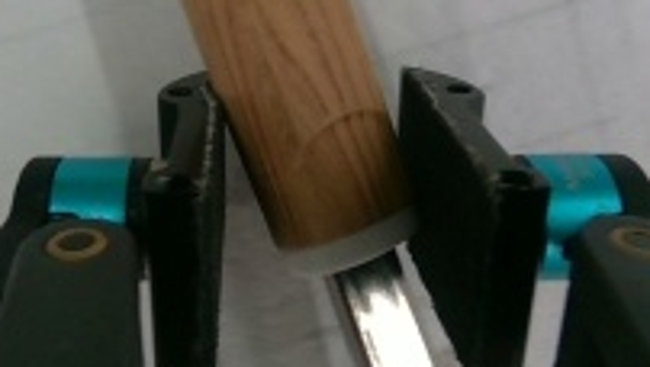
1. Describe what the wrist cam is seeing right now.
A wood-grain handle with a pale band at its end and a shiny metal piece extending from it sits between two black gripper jaws. The jaws are attached to dark linkages with teal metallic parts on both sides. The background is a blurry, light grey surface.
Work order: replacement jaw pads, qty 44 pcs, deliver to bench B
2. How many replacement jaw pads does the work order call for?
It calls for 44 pcs.
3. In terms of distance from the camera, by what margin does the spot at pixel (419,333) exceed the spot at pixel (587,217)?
Roughly 22 mm
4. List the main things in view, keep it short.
Wood-grain handle, shiny metal shaft, two black gripper jaws, teal fittings, pale surface
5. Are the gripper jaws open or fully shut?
The jaws are open, with a gap between them.
